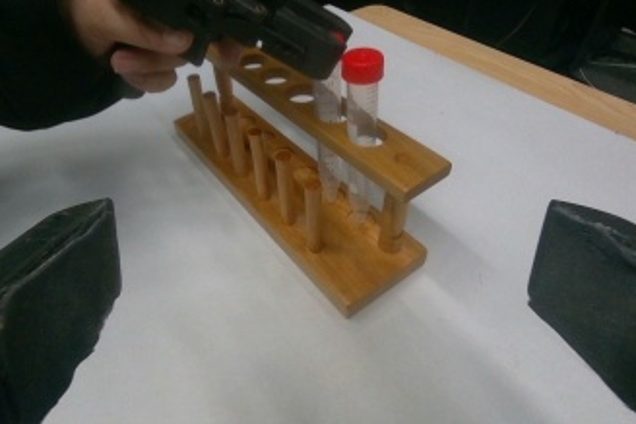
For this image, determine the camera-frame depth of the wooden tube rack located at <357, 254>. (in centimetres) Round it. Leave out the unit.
27
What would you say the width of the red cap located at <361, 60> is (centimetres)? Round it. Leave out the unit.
2
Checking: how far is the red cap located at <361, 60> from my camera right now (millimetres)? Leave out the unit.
207
